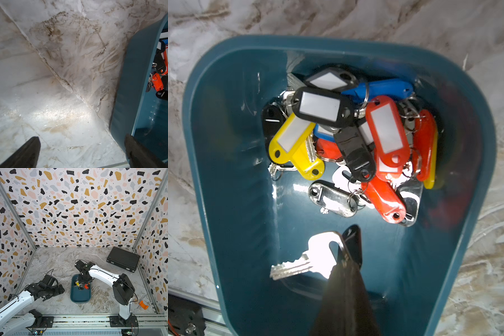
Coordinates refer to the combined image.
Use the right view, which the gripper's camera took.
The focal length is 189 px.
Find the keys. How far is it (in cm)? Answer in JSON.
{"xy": [352, 139], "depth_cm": 14.4}
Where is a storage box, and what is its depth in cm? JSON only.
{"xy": [220, 175], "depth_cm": 13.2}
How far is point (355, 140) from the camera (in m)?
0.143
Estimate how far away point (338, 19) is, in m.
0.134
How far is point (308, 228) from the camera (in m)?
0.195
